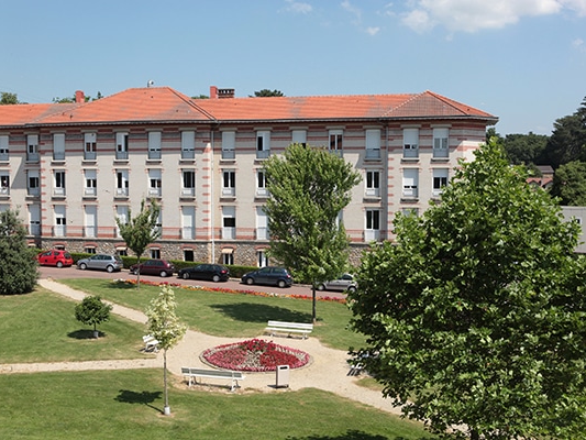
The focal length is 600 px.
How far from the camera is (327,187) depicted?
102 ft

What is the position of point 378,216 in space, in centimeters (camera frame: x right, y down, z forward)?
(641, -29, 4498)

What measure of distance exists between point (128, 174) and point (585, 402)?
4087 centimetres

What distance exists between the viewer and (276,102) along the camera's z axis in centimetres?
4787

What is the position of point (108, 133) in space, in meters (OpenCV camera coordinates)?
(-14.43, -6.74, 46.91)

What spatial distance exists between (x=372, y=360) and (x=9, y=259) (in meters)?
28.1

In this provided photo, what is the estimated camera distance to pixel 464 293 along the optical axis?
39.1 feet

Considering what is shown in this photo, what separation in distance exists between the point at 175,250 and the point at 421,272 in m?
36.8

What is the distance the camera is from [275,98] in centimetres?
4909

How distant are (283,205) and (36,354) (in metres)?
13.3

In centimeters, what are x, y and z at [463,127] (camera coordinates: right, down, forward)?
(1223, -667, 4323)

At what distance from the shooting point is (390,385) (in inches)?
496

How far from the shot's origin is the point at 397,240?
12741mm

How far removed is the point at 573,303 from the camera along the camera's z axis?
11370 mm

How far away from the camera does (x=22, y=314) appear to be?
30195mm

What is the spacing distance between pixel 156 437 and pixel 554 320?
1028 centimetres

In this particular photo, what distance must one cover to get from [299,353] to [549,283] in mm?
15134

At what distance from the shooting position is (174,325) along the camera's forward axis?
1838 centimetres

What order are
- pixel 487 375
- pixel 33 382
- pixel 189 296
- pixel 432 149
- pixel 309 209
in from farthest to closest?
pixel 432 149 → pixel 189 296 → pixel 309 209 → pixel 33 382 → pixel 487 375

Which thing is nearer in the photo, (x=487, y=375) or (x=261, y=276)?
(x=487, y=375)

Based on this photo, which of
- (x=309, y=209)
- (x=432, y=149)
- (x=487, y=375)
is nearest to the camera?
(x=487, y=375)

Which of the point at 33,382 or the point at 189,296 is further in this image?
the point at 189,296

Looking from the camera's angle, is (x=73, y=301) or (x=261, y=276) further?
(x=261, y=276)
